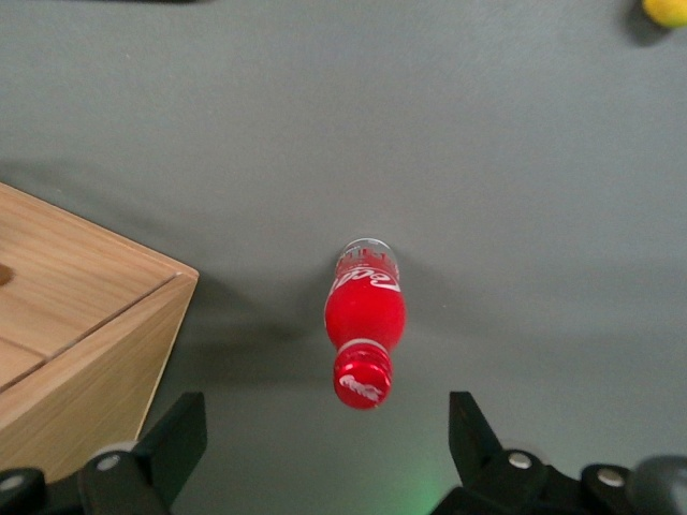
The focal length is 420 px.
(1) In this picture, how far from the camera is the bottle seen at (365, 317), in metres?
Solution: Around 0.232 m.
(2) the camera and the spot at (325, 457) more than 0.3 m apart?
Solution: Yes
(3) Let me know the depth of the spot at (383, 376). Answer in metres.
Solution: Close to 0.189 m.
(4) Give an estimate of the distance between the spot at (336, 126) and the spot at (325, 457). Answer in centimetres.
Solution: Close to 32.6 cm.
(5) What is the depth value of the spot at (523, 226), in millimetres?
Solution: Estimated at 352 mm.
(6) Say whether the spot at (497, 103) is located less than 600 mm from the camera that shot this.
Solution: Yes
